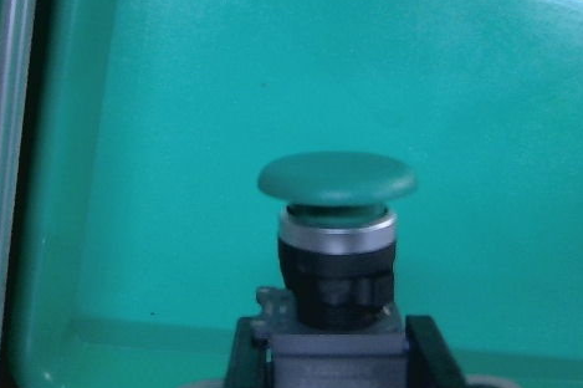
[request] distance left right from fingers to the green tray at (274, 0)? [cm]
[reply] left: 2.0
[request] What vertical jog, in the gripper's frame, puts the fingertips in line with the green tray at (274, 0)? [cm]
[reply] up: 11.0
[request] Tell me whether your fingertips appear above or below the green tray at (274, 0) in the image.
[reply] below
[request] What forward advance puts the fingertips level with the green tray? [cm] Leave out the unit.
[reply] 11.5
